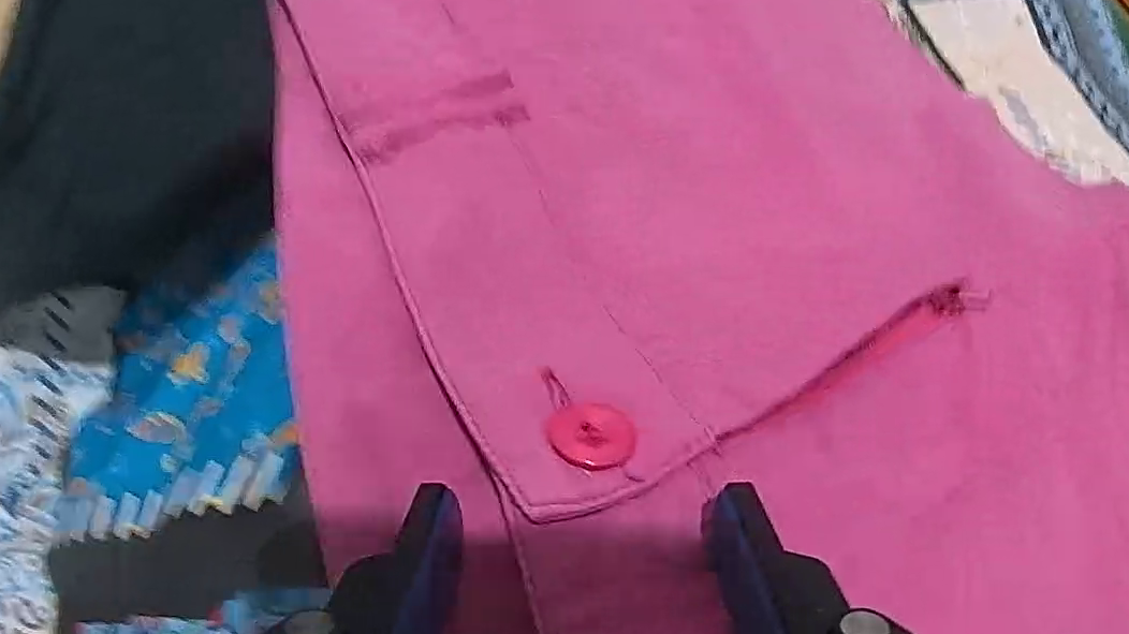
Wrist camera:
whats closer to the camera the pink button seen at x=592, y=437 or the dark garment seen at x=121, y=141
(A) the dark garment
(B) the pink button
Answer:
B
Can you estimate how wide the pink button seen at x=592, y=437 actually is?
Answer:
0.7 inches
